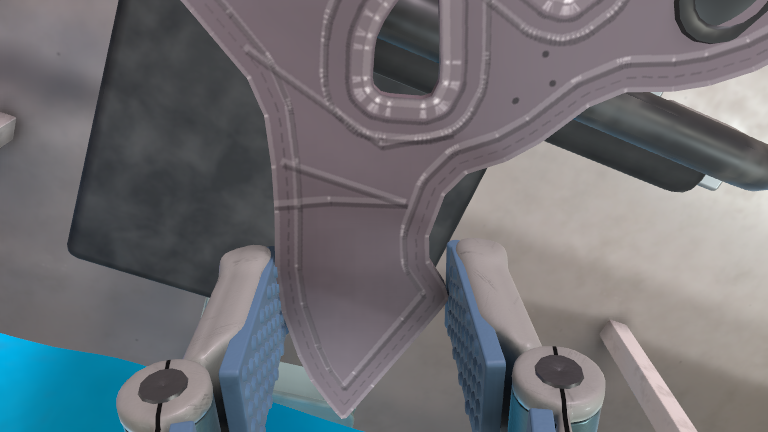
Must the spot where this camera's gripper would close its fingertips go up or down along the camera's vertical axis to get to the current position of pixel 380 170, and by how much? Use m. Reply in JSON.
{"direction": "up", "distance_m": 0.033}

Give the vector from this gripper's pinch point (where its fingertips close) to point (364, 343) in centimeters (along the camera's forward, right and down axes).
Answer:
(1.1, -0.1, 0.8)

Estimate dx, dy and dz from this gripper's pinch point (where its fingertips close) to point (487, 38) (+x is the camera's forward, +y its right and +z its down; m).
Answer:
(-0.016, 0.025, -0.058)

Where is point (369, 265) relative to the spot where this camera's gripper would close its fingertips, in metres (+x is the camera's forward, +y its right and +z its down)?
(0.004, 0.001, -0.012)

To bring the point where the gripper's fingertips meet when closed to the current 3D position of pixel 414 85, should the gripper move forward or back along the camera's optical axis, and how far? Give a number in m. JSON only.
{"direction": "forward", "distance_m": 0.126}

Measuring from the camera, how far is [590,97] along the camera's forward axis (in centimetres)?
12.5

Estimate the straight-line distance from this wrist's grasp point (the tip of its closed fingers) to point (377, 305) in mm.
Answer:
9

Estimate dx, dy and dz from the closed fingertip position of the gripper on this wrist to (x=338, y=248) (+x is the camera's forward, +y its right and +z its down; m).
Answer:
(0.001, -0.006, -0.016)

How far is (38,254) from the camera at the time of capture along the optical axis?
115.9cm

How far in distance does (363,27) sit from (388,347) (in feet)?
0.247

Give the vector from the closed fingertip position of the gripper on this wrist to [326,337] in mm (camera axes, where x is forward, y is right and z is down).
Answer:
(10, -10, 6)

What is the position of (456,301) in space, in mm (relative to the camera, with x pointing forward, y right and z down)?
(133, 16, 19)

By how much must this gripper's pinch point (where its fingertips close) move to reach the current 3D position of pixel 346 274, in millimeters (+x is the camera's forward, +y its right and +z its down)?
(4, -4, -10)

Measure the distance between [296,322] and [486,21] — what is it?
79 mm

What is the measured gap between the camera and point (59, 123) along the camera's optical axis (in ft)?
3.434

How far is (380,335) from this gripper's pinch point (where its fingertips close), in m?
0.013

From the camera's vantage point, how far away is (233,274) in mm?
130

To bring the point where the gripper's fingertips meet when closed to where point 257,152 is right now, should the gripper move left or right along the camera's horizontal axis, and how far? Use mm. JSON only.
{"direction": "left", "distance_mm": 123}

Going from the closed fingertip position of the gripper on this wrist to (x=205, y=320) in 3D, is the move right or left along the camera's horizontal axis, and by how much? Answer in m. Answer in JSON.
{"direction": "left", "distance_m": 0.030}

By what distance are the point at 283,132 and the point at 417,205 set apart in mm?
33
